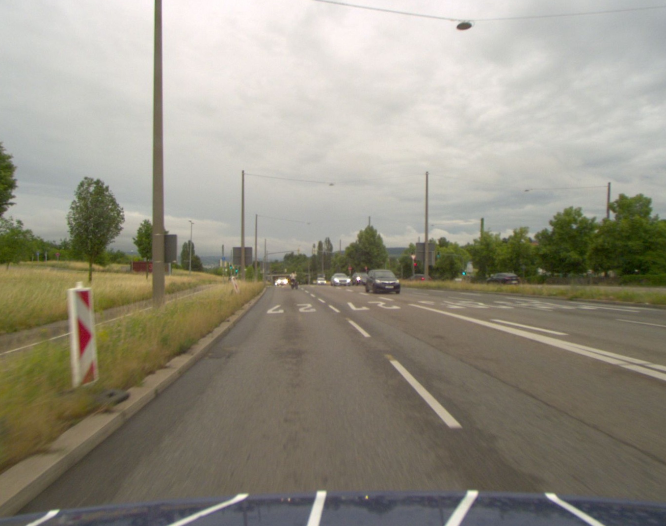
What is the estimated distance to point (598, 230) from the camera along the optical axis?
47.5 m

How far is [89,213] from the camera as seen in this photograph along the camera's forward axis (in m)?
28.8

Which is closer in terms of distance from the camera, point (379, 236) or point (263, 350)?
point (263, 350)

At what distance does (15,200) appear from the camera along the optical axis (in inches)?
652

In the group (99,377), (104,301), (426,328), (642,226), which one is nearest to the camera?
(99,377)

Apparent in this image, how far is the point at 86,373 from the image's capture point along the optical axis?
4794 mm

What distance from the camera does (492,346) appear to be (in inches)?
361

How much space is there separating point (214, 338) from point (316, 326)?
3.65 metres

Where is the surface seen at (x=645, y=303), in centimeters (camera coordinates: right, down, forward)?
(1389, 184, 2024)

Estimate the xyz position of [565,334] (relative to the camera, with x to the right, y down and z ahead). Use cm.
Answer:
(560, 173, 1090)

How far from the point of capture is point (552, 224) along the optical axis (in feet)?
190

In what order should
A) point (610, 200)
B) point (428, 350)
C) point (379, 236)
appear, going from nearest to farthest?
point (428, 350) < point (610, 200) < point (379, 236)

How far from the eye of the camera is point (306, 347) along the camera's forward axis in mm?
9322

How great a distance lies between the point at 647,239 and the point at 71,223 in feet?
166

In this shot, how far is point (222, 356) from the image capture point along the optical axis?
8.61m

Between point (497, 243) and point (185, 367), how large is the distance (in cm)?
7547

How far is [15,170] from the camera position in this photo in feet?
56.3

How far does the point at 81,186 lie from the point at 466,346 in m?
27.7

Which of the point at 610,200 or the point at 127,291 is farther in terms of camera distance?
the point at 610,200

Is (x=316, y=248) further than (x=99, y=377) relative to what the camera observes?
Yes

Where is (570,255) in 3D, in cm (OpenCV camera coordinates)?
(2837, -88, 5423)

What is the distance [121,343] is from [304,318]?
7.90m

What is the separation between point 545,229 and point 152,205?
55.4m
